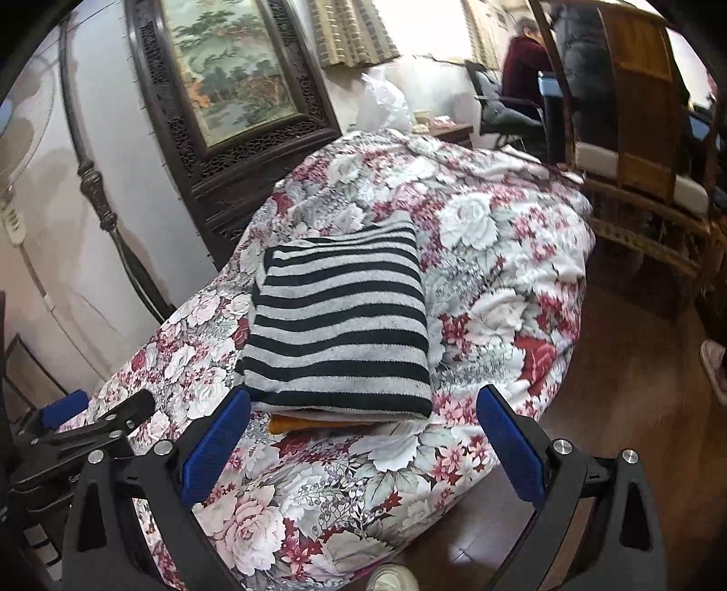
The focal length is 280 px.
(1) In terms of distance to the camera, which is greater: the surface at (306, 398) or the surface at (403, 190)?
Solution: The surface at (403, 190)
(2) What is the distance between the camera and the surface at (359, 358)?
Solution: 0.250 meters
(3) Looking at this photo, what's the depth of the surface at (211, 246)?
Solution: 0.772 meters
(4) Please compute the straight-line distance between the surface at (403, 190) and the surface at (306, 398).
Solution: 0.349 meters
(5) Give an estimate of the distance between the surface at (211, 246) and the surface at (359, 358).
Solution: 0.748 meters
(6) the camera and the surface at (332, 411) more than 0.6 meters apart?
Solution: No
